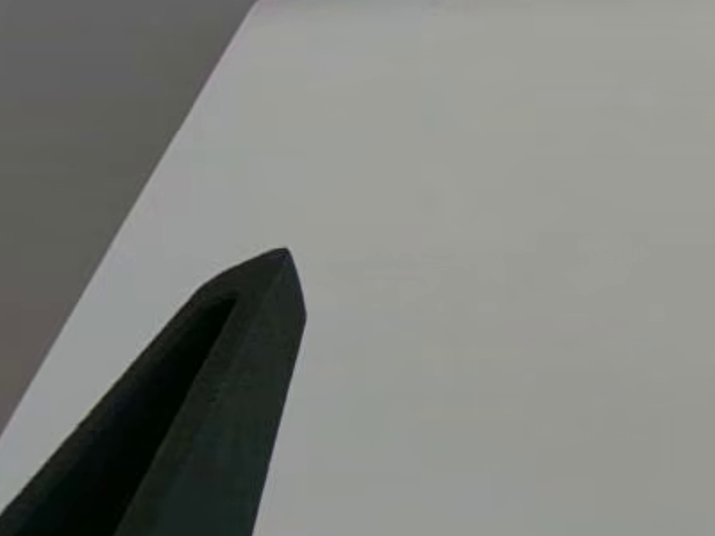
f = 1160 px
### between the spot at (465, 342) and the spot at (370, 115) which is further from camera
the spot at (370, 115)

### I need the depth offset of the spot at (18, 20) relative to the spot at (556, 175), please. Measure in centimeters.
29.8 centimetres

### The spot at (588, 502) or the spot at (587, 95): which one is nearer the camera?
the spot at (588, 502)

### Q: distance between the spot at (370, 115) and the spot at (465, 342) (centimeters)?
19.5 centimetres

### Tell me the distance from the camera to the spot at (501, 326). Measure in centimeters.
45.5 centimetres

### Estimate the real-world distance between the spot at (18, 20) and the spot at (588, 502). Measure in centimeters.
58.8 centimetres

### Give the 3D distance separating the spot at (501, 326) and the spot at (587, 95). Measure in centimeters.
18.2 centimetres

